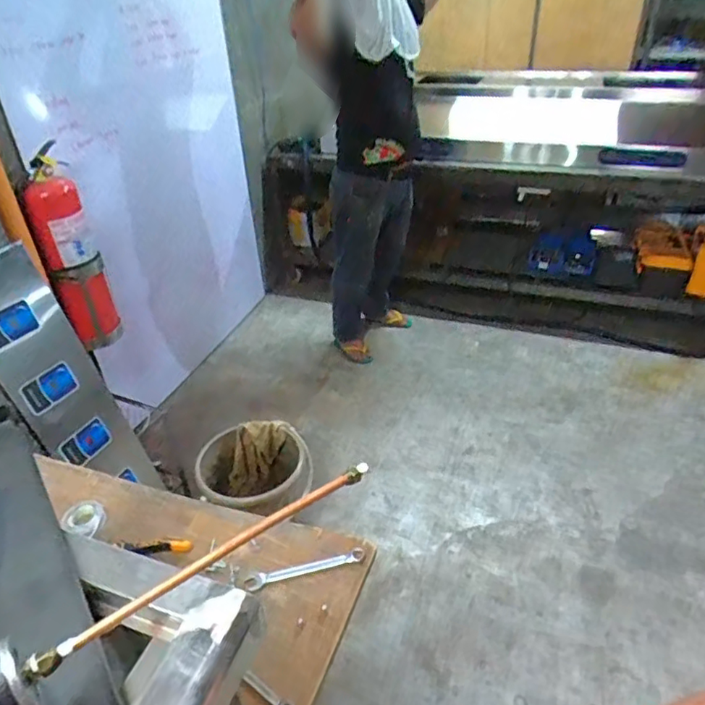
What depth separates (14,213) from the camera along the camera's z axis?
139.0 centimetres

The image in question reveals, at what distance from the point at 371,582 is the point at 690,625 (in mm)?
830

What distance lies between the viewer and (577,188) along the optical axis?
2.278 m

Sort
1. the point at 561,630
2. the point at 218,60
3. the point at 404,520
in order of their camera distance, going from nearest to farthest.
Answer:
the point at 561,630
the point at 404,520
the point at 218,60

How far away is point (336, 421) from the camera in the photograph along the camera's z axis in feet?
6.685

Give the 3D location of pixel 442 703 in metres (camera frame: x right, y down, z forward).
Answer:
(0.214, 0.833, 1.305)

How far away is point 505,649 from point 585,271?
1.679 m

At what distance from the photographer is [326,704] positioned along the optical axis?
1.291 metres

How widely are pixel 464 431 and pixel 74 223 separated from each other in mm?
1459

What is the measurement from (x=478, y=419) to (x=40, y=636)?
1798mm

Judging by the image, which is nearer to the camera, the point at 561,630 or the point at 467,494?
the point at 561,630

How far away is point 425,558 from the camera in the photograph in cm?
161.8

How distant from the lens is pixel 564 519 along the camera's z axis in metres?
1.697

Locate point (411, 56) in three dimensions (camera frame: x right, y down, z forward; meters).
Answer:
(0.200, -1.002, 1.865)

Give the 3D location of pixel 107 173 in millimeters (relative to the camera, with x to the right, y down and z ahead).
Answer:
(-805, -589, 1810)

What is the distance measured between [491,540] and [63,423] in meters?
1.222

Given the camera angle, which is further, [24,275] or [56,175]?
[56,175]

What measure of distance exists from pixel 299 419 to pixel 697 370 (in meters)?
1.574

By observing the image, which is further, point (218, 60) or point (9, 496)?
point (218, 60)

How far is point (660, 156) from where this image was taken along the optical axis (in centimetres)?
231.4

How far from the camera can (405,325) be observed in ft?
8.470

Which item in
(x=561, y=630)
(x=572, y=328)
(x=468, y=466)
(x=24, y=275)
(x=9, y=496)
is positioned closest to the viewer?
(x=9, y=496)

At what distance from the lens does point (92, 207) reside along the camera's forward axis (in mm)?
1717
